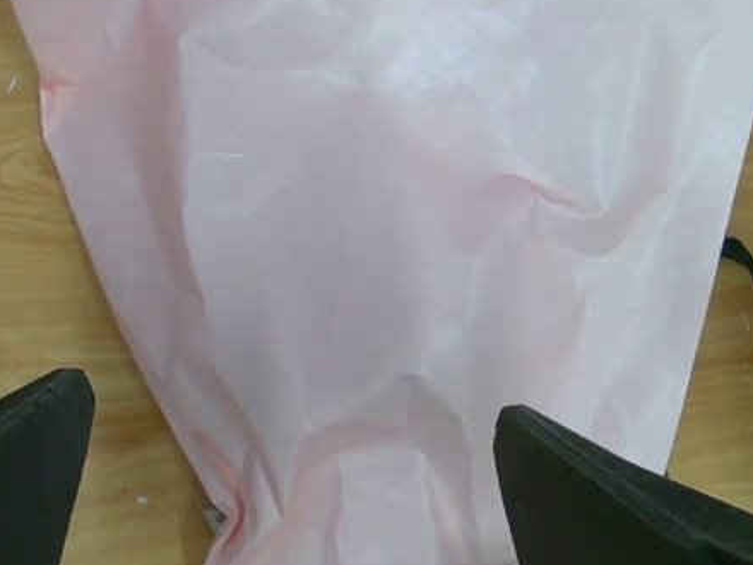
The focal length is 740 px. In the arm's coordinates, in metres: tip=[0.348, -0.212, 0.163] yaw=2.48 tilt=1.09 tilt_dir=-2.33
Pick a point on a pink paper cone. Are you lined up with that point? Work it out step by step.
Pink paper cone: at (437, 161)
Going straight down, the gripper lands at: (221, 443)
Gap right in the image ≈ 0.063 m
Gap up in the image ≈ 0.092 m
Image right, in the arm's axes = (cos(yaw), sin(yaw)) = (cos(2.48), sin(2.48)) = (-0.789, 0.614)
Image up, in the arm's axes = (-sin(yaw), cos(yaw)) = (-0.614, -0.789)
Move = gap right * image right + gap up * image up = 0.063 * (-0.789, 0.614) + 0.092 * (-0.614, -0.789) = (-0.106, -0.034) m
Goal = tip + move = (0.348, -0.212) + (-0.106, -0.034) = (0.242, -0.246) m
Distance to move = sqrt((-0.106)^2 + (-0.034)^2) = 0.111 m
Lined up (within 0.02 m)? 0.111 >= 0.02, so no
